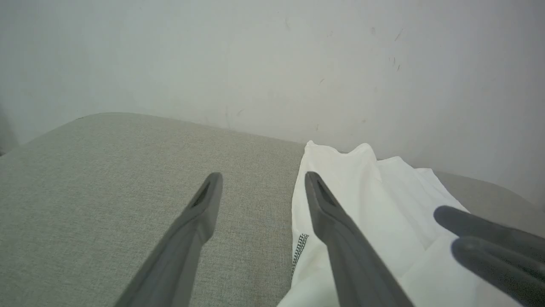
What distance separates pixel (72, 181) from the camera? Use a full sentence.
Relative to the camera, pixel (72, 181) sits at a depth of 24.7 centimetres.
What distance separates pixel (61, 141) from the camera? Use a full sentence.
Relative to the camera, pixel (61, 141) sits at a depth of 32.3 centimetres.
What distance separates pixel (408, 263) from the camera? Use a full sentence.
Relative to the camera, pixel (408, 263) sits at a depth of 21.6 centimetres.
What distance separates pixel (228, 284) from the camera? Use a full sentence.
Relative to the camera, pixel (228, 284) sits at a depth of 17.9 centimetres.
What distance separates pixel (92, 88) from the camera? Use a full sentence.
Relative to the camera, pixel (92, 88) sits at a depth of 57.7 centimetres.
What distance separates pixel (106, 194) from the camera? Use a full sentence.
Relative to the camera, pixel (106, 194) sits at a depth of 23.8 centimetres.
